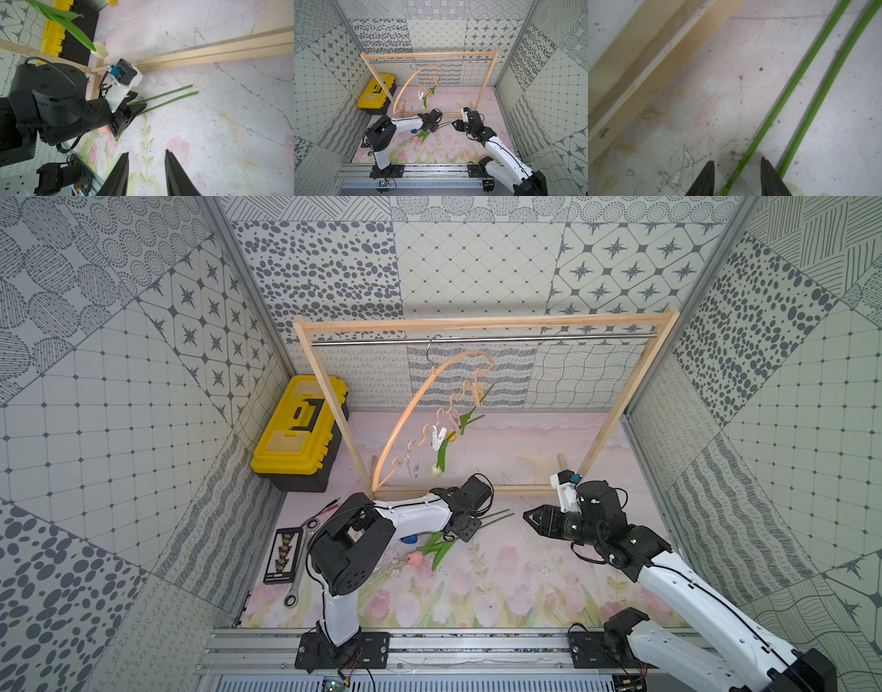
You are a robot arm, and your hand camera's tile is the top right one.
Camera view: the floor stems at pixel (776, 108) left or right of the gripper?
right
